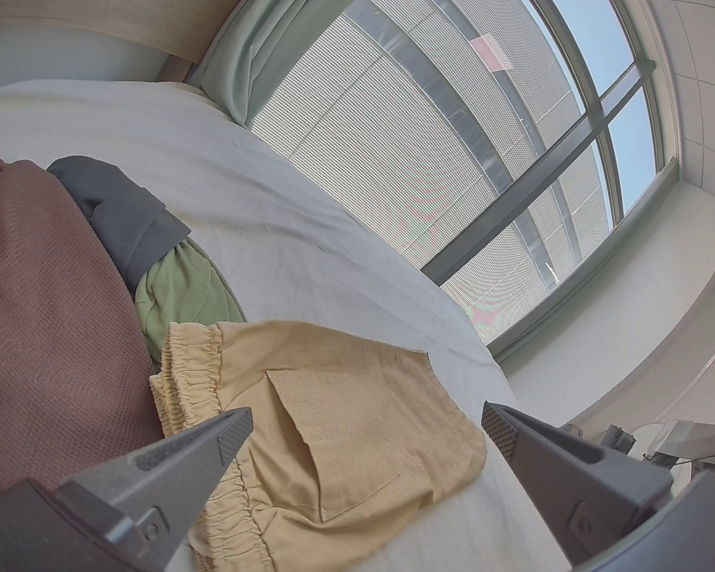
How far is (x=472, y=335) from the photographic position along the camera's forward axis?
1188 mm

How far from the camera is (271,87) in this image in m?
0.756

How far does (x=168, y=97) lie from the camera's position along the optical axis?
44.0 cm

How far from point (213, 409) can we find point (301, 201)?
61.7 cm

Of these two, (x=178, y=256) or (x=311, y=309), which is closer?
(x=178, y=256)

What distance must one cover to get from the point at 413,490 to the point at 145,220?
1.115ft

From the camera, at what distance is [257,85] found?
732 millimetres

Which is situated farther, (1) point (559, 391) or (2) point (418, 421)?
(1) point (559, 391)

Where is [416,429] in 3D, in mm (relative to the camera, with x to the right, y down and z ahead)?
(79, 194, 297)

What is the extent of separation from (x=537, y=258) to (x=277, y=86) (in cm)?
187.7

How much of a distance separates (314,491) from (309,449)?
0.027 m

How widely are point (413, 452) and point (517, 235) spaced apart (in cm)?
160.2

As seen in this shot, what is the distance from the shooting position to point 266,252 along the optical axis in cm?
35.5

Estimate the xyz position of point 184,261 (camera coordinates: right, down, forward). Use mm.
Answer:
(-151, -21, 187)

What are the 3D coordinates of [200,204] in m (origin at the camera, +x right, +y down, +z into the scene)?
(-0.222, -0.115, 0.302)

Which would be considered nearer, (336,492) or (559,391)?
(336,492)

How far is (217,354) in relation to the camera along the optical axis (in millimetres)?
136

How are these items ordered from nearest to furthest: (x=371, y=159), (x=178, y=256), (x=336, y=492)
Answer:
(x=336, y=492) → (x=178, y=256) → (x=371, y=159)

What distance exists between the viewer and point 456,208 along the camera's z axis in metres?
1.329

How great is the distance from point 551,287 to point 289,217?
82.93 inches

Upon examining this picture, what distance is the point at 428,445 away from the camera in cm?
27.7

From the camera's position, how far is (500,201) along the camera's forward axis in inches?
51.03

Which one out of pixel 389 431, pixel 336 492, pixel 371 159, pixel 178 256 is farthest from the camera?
pixel 371 159
